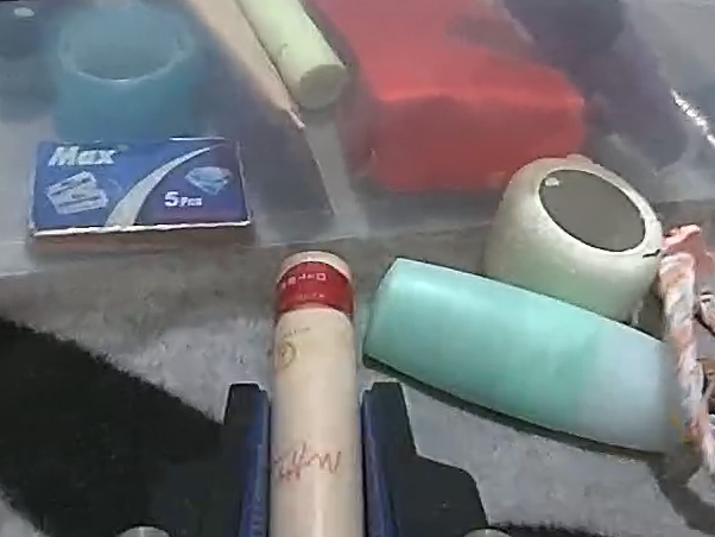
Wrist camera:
Since the white tape roll at x=573, y=231 won't move, the blue tape roll at x=125, y=58 must go to the right in the image to meet it.
In the image, the blue Max box at x=92, y=188 is, relative to the white tape roll at x=573, y=231, on the left.
Vertical direction in the photo, the white tape roll at x=573, y=231 to the blue tape roll at x=125, y=58: up.
the on-screen vertical direction for getting the blue tape roll at x=125, y=58 to the blue Max box at x=92, y=188 is down
